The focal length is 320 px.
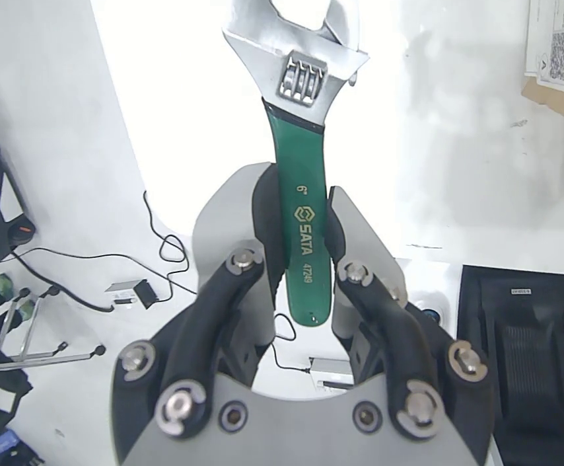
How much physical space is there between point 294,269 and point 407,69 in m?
0.220

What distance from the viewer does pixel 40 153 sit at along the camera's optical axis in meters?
1.439

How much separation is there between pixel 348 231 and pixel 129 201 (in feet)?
4.763

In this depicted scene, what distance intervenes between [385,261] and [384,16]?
0.791 feet

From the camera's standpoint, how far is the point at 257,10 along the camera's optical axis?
8.6 cm

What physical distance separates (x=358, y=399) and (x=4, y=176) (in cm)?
207.8

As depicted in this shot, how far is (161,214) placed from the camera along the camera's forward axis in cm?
44.9

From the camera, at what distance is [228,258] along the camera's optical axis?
90mm

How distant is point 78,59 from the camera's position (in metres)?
1.115

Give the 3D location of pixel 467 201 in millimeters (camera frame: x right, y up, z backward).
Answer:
(180, 30, -290)

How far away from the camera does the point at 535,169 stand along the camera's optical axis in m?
0.254

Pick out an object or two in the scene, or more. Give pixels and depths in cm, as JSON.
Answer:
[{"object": "green-handled adjustable wrench", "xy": [299, 60], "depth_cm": 9.4}]

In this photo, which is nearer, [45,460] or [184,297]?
[184,297]

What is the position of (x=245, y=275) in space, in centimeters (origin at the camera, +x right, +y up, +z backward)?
(-1.0, -1.1, -8.7)

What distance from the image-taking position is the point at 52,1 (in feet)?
3.384

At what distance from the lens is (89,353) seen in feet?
7.209

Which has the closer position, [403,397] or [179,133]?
[403,397]

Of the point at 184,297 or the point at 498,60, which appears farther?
the point at 184,297
